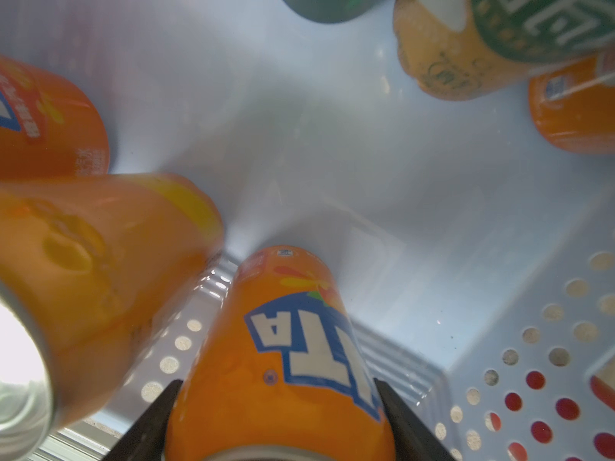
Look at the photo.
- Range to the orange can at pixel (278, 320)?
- About 7.8 cm
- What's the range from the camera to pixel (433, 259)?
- About 16.2 cm
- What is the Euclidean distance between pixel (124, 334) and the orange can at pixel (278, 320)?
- About 4.2 cm
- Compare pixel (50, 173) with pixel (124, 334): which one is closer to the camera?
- Pixel (124, 334)
